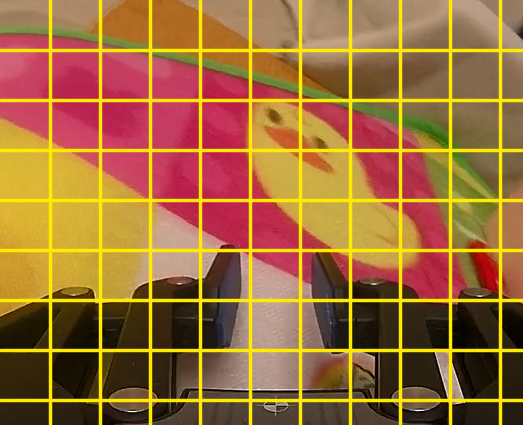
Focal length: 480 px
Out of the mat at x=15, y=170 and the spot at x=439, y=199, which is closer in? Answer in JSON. {"result": "mat at x=15, y=170"}
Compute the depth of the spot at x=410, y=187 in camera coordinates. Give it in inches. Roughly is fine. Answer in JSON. {"result_in": 13}
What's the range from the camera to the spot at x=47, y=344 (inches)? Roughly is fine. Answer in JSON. {"result_in": 3}
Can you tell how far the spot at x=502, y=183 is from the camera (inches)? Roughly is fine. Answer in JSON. {"result_in": 18}
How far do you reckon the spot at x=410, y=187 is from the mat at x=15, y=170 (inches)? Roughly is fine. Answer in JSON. {"result_in": 10}
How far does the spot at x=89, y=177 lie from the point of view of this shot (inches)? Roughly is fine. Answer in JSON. {"result_in": 6}
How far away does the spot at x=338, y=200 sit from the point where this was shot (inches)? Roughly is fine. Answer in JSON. {"result_in": 10}
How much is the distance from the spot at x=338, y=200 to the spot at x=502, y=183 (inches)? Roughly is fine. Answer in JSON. {"result_in": 11}
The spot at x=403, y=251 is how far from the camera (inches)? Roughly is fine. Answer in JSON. {"result_in": 10}
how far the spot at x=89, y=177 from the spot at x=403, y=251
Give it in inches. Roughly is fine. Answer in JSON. {"result_in": 7}
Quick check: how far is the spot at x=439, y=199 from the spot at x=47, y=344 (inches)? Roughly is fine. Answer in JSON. {"result_in": 13}
